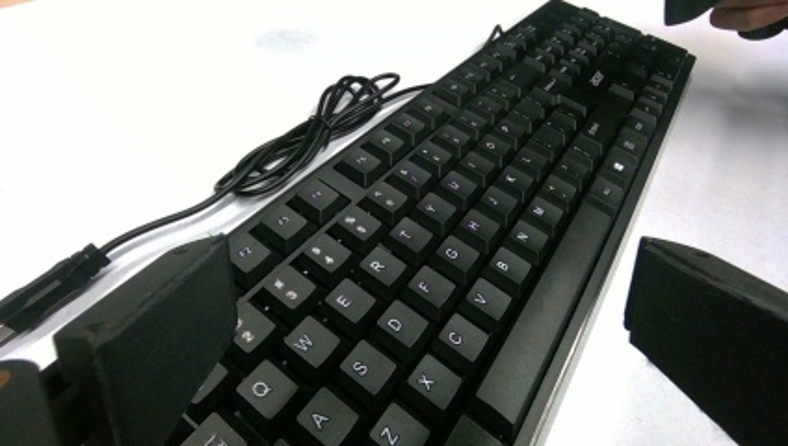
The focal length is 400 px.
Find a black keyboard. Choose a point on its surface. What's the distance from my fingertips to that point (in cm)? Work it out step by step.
Where the fingertips would meet: pixel (428, 249), depth ≈ 11.4 cm
Black keyboard: pixel (422, 262), depth ≈ 16.0 cm
Ahead = object depth − fingertip depth = 16.0 − 11.4 = 4.6 cm
Right of the fingertips ≈ 0.2 cm
Down from the fingertips ≈ 0.8 cm
Distance = √(ahead² + right² + down²) = √(4.6² + 0.2² + 0.8²) = 4.7 cm
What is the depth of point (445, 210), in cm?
17.2
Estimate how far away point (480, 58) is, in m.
0.26
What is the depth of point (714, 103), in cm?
30.4
